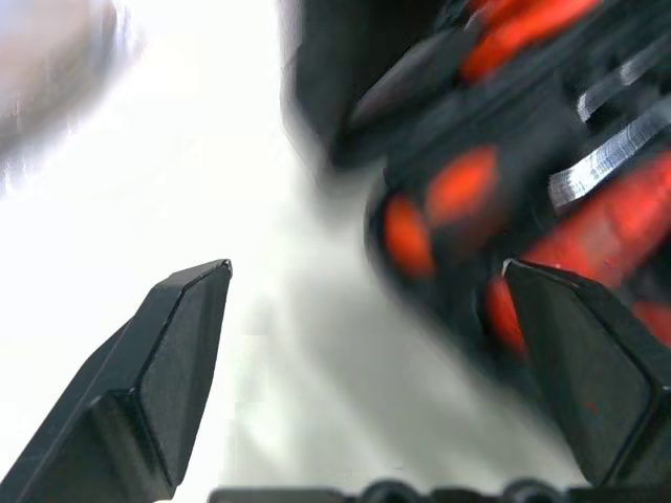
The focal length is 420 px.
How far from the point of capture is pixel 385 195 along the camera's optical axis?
14.3 cm

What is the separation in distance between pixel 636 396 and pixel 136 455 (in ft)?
0.251

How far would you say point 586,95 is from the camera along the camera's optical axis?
0.495ft

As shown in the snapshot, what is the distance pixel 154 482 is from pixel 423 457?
0.081 metres

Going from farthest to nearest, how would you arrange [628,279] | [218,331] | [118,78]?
[118,78] > [628,279] > [218,331]

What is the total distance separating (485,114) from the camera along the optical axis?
14.8 centimetres

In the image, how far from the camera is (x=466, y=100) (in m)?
0.149

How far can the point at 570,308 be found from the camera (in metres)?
0.077

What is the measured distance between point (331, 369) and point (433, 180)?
0.239 ft

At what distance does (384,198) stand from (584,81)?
0.091m

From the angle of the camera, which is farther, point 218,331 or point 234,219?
point 234,219

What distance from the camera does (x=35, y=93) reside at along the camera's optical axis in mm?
234

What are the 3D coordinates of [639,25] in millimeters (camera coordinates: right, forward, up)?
(120, 159, 91)

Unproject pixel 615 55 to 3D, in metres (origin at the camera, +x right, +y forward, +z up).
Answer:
(0.109, 0.157, 0.078)

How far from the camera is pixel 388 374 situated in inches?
5.34

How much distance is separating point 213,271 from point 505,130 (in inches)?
4.48

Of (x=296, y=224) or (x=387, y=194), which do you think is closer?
(x=387, y=194)

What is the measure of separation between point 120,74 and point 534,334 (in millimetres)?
291

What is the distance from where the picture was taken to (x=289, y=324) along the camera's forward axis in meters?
0.150

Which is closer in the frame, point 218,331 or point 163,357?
point 163,357

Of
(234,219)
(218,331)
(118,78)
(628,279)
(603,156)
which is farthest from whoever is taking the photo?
(118,78)

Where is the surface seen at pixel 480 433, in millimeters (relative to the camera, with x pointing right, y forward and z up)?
(42, 119, -52)

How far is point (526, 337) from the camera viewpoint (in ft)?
0.311
